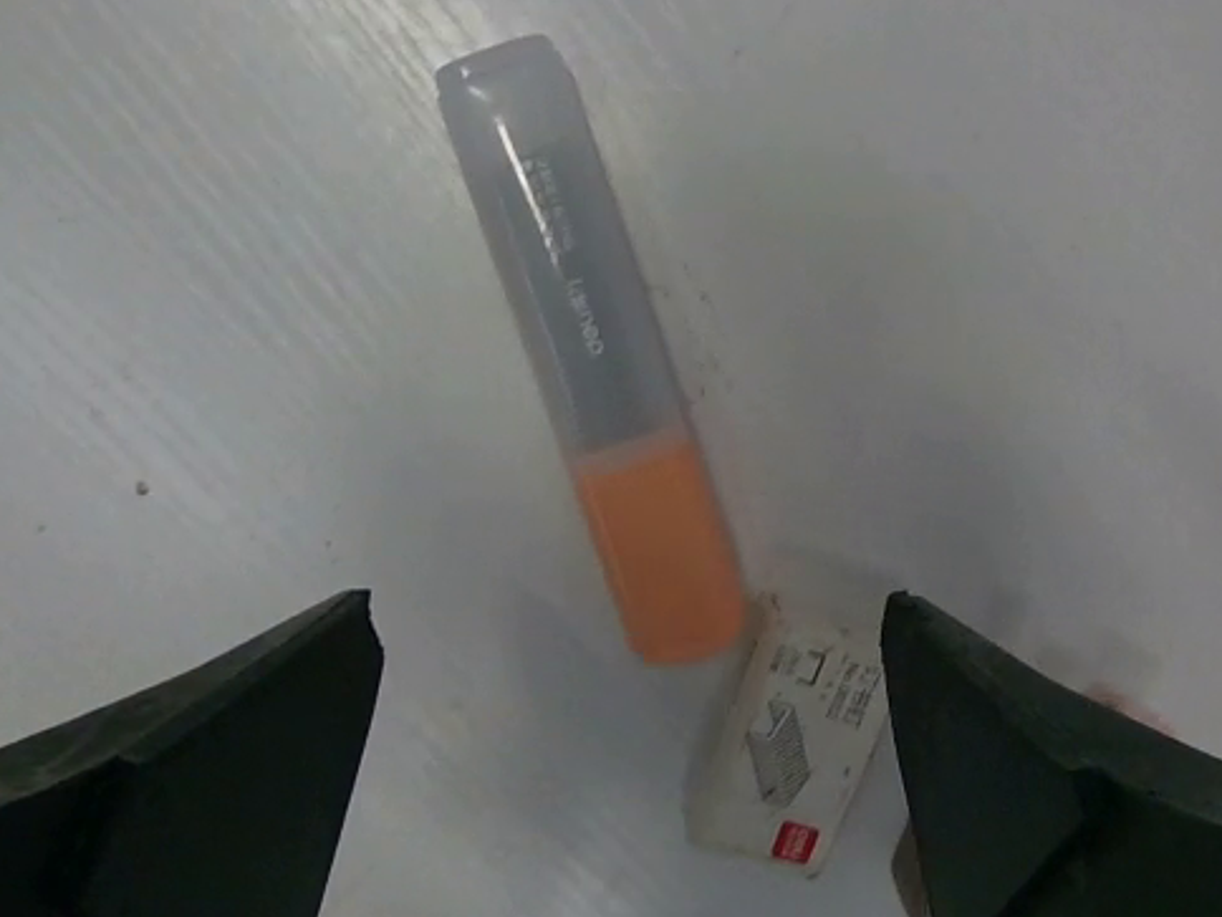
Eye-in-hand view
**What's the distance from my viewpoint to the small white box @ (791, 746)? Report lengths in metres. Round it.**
Looks like 0.20 m.

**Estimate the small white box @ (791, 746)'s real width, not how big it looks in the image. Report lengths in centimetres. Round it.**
3 cm

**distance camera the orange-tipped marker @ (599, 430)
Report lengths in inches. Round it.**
It's about 7 in away.

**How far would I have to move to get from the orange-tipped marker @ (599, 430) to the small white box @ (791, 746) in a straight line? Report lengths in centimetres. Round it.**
That's roughly 7 cm.

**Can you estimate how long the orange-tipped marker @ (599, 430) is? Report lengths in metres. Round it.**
I'd guess 0.12 m.

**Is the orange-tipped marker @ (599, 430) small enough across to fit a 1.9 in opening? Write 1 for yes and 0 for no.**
1

